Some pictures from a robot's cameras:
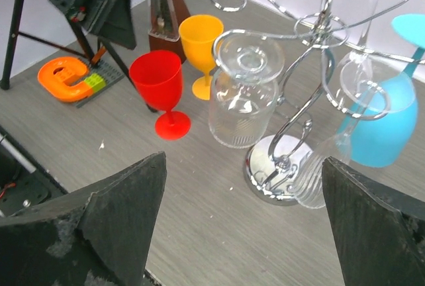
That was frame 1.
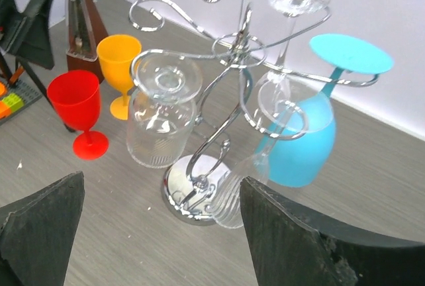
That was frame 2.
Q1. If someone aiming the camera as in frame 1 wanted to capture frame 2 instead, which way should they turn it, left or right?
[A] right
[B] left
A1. [A]

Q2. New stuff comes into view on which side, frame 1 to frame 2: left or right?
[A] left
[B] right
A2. [B]

